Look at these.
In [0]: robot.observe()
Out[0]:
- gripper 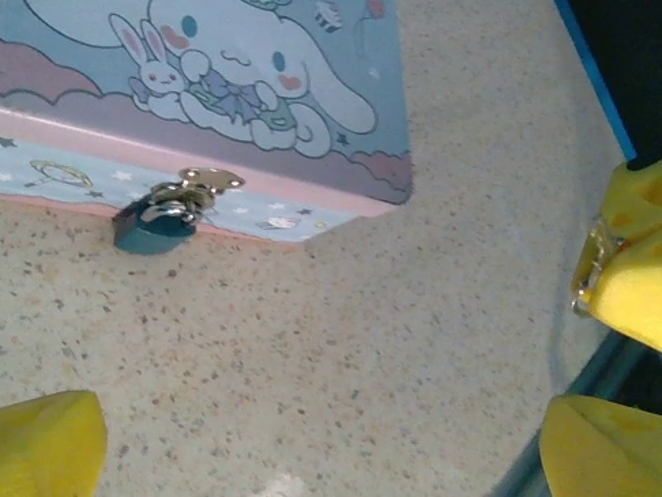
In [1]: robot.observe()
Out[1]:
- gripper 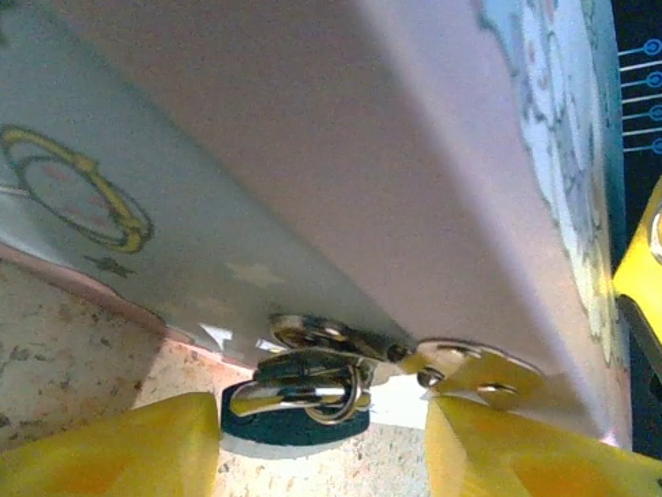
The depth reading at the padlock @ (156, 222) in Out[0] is 0.20 meters.
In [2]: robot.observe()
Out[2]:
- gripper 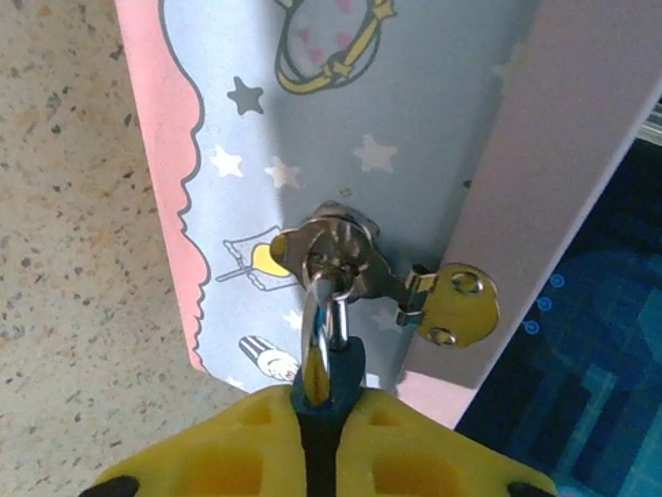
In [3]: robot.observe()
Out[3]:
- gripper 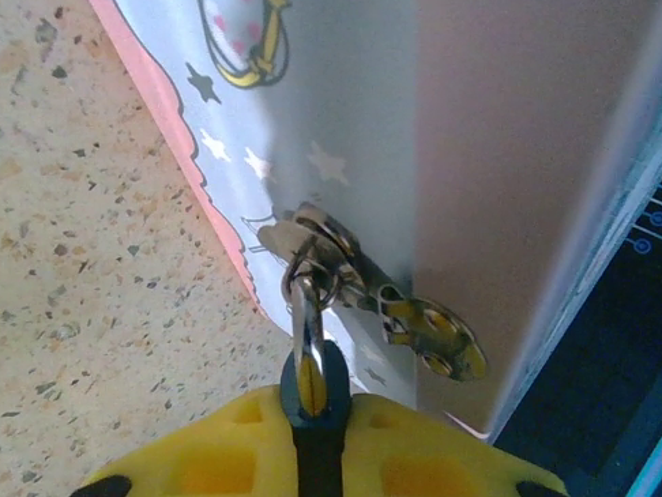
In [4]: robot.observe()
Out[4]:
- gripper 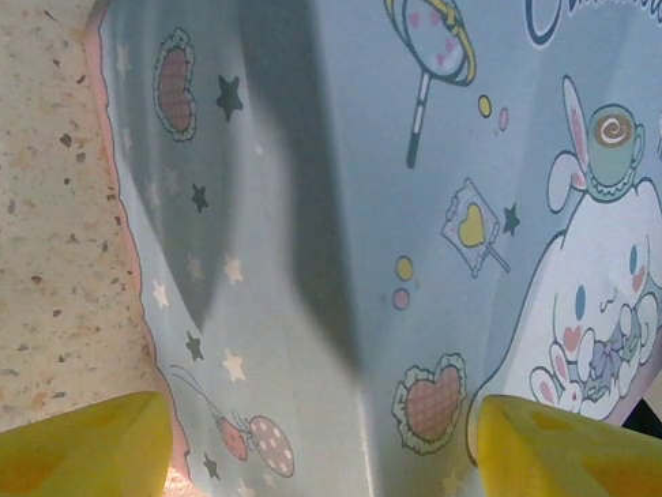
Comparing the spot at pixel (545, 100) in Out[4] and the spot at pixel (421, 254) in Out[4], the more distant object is the spot at pixel (545, 100) in Out[4].
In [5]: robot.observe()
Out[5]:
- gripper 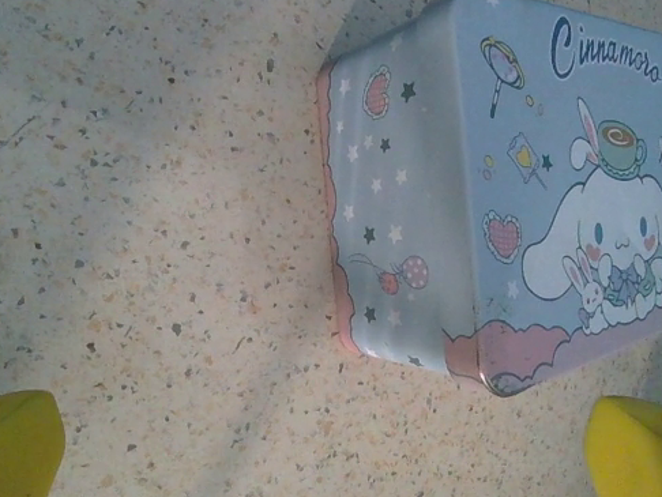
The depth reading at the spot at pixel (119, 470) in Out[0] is 0.19 meters.
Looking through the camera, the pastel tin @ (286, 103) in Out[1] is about 0.03 meters away.
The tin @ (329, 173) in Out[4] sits 0.06 meters from the camera.
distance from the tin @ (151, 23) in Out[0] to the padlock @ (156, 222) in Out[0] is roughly 0.07 meters
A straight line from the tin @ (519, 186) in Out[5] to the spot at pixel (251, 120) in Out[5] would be 0.10 meters long.
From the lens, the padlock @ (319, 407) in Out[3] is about 0.08 meters away.
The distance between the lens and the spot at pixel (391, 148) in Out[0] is 0.22 meters.
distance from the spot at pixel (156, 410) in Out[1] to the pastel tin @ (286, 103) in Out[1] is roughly 0.07 meters
